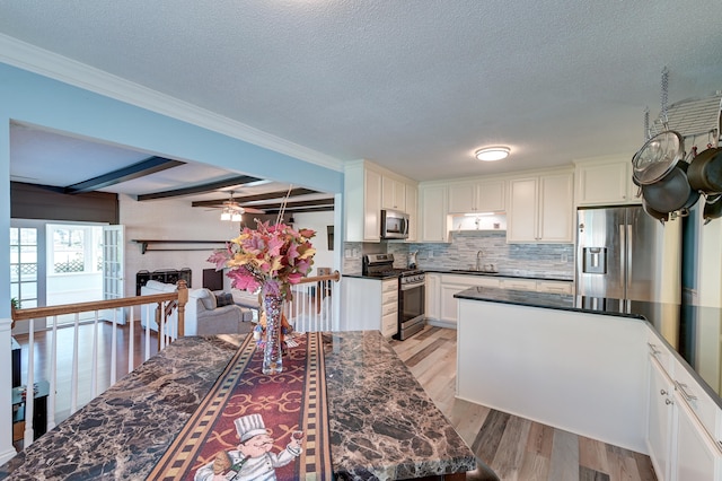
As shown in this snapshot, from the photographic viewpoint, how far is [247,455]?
2.35ft

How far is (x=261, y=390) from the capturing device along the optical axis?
3.46 feet

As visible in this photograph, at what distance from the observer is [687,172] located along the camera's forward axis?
5.57 ft

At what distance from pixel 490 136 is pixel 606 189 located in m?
1.78

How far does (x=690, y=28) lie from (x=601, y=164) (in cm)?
242

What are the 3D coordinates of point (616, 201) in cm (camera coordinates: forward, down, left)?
(349, -44, -292)

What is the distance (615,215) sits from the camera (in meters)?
3.45

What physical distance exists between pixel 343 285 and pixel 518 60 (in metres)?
3.17

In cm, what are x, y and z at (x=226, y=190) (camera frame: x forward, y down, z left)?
(519, -85, 229)

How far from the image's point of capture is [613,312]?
6.66 feet

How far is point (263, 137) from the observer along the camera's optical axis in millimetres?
2967

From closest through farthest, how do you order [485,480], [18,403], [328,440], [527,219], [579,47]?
[328,440]
[485,480]
[579,47]
[18,403]
[527,219]

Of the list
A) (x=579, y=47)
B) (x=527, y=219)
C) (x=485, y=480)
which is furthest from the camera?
(x=527, y=219)

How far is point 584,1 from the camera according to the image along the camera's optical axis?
1314 mm

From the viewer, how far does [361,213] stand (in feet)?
13.1

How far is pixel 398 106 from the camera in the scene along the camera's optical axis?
91.7 inches

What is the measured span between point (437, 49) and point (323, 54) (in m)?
0.62

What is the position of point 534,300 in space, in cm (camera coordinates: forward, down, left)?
(237, 47, -134)

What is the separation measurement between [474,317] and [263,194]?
4.82m

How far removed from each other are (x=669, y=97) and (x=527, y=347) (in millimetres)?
2005

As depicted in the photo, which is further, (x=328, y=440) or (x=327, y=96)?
(x=327, y=96)

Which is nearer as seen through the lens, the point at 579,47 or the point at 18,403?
the point at 579,47

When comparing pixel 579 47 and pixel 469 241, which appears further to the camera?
pixel 469 241
